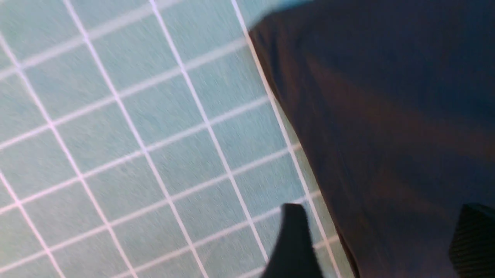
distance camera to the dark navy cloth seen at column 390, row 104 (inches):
9
